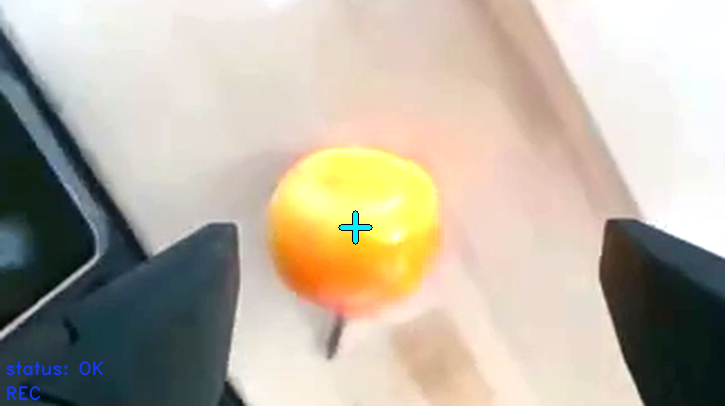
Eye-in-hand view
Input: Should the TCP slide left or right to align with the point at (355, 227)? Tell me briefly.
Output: Left, I think.
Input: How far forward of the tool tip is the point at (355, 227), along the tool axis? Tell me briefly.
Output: 9 millimetres from the fingertips.
